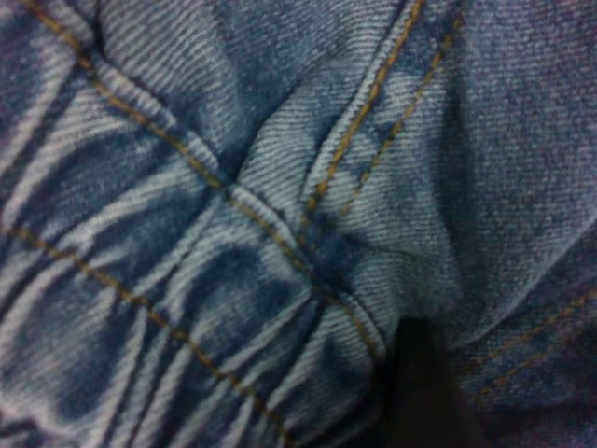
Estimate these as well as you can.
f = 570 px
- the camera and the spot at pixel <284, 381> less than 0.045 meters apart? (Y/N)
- N.
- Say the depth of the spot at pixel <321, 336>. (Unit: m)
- The spot at pixel <321, 336> sits about 0.096 meters away.
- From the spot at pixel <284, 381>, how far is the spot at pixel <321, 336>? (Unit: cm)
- roughly 1.0 centimeters
